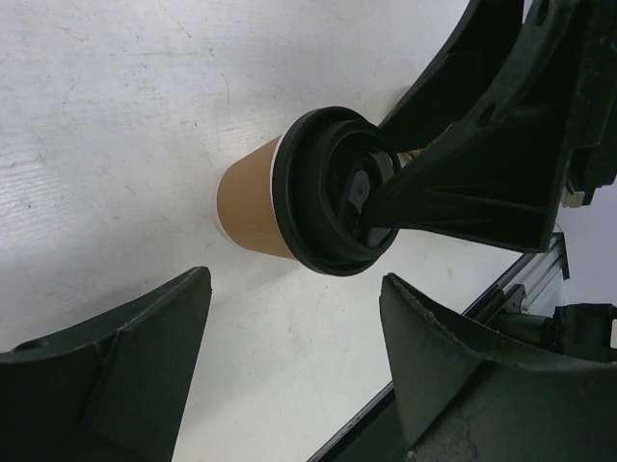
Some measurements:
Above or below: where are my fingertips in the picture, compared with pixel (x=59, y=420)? above
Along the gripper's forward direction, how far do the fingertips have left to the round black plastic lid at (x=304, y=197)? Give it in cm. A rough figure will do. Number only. 4
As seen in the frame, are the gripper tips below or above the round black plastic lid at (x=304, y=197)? below
